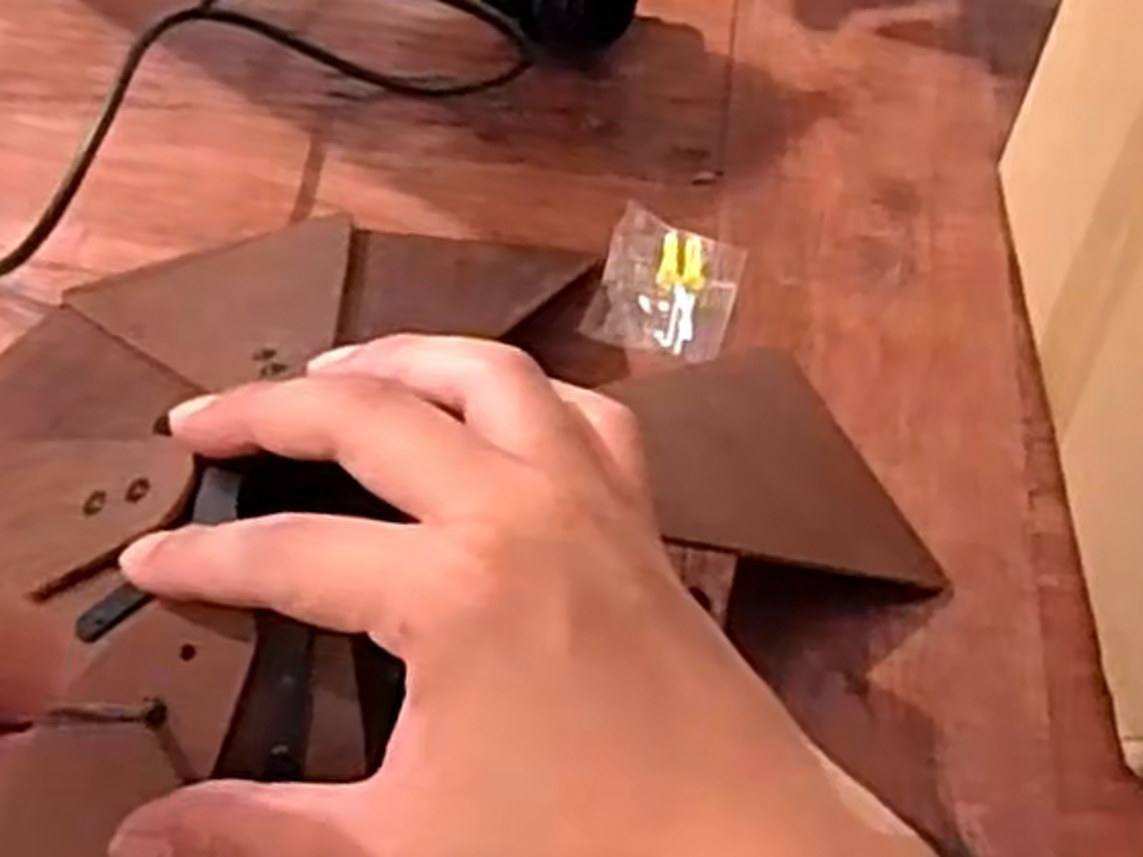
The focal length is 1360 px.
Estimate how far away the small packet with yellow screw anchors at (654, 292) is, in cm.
48.5
